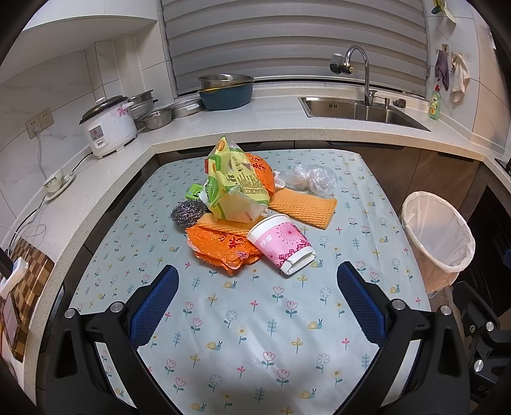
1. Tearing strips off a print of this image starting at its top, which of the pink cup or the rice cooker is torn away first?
the rice cooker
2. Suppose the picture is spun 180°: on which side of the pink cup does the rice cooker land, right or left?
right
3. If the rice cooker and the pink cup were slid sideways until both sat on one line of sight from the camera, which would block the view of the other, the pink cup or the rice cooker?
the pink cup
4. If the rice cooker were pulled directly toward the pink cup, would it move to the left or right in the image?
right
